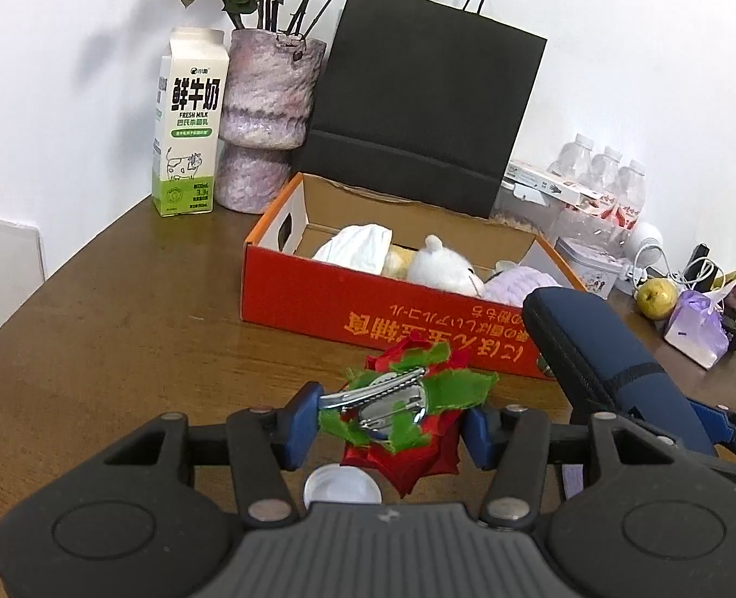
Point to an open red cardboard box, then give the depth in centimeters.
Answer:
(337,309), 31.5 centimeters

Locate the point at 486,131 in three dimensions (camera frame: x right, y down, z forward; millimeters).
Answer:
(145, -208, 460)

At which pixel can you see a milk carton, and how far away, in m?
[188,124], 0.413 m

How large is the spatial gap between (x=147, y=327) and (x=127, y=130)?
0.459m

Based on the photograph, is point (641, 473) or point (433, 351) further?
point (433, 351)

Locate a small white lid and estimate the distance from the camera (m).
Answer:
(340,486), 0.202 m

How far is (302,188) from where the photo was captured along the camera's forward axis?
0.480 m

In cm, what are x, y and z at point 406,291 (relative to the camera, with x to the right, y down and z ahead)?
(2.9, -0.6, 30.3)

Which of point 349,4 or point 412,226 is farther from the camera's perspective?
point 412,226

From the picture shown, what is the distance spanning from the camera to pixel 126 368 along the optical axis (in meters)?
0.250

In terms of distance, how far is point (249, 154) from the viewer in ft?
1.573

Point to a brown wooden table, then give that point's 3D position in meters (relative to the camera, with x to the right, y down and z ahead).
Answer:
[119, 320], at (-0.204, 0.019, 0.288)

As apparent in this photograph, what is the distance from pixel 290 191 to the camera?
0.423 meters

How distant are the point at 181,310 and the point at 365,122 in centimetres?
30.8

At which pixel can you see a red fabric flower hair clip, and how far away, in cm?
(403, 412), 12.8 cm

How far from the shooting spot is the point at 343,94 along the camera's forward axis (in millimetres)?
446

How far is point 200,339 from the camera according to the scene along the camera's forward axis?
0.977ft

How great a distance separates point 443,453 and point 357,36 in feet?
1.516

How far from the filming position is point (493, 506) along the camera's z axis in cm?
6.0

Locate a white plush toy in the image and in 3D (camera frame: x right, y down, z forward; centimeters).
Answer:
[443,267], at (5.7, -2.4, 30.5)

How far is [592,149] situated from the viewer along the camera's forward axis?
575mm

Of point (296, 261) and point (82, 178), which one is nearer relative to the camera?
point (296, 261)

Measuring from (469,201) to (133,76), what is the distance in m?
0.567
